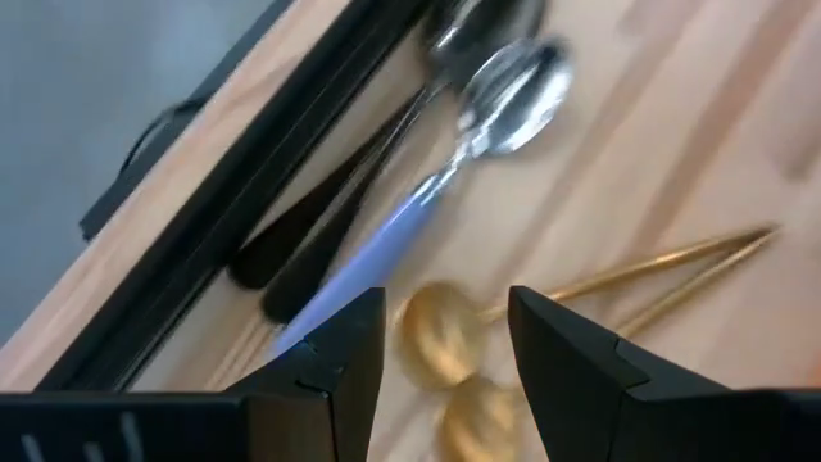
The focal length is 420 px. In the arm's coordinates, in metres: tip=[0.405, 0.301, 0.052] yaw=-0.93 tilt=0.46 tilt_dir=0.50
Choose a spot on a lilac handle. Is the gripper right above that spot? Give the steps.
Lilac handle: at (366, 271)
Going straight down, the gripper lands at: (431, 297)
Error right in the image ≈ -0.024 m
Error up in the image ≈ 0.011 m
Image right, in the arm's axes = (cos(yaw), sin(yaw)) = (cos(-0.93), sin(-0.93)) = (0.598, -0.802)
Image up, in the arm's axes = (-sin(yaw), cos(yaw)) = (0.802, 0.598)
Move = error right * image right + error up * image up = -0.024 * (0.598, -0.802) + 0.011 * (0.802, 0.598) = (-0.006, 0.026) m
Target = tip + move = (0.405, 0.301) + (-0.006, 0.026) = (0.399, 0.327) m
Length of the move = sqrt((-0.006)^2 + 0.026^2) = 0.027 m
Lined up (within 0.02 m)? 0.027 >= 0.02, so no
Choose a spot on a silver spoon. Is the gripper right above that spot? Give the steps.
Silver spoon: at (517, 89)
Going straight down, the gripper lands at: (431, 297)
Error right in the image ≈ 0.035 m
Error up in the image ≈ 0.081 m
Image right, in the arm's axes = (cos(yaw), sin(yaw)) = (cos(-0.93), sin(-0.93)) = (0.598, -0.802)
Image up, in the arm's axes = (-sin(yaw), cos(yaw)) = (0.802, 0.598)
Move = error right * image right + error up * image up = 0.035 * (0.598, -0.802) + 0.081 * (0.802, 0.598) = (0.086, 0.020) m
Target = tip + move = (0.405, 0.301) + (0.086, 0.020) = (0.491, 0.321) m
Length of the move = sqrt(0.086^2 + 0.020^2) = 0.088 m
Lined up (within 0.02 m)? 0.088 >= 0.02, so no
